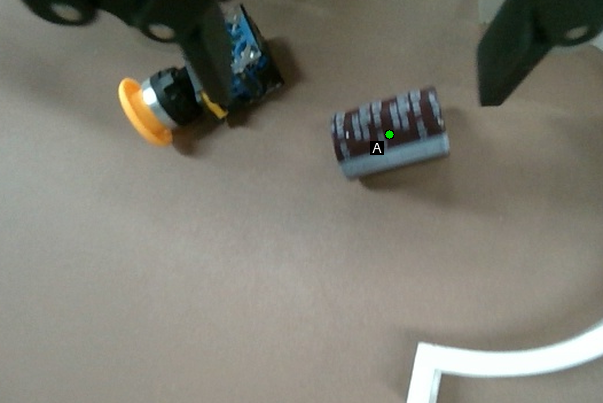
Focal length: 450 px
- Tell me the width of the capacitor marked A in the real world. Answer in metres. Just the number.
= 0.029
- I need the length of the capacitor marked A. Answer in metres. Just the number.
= 0.046
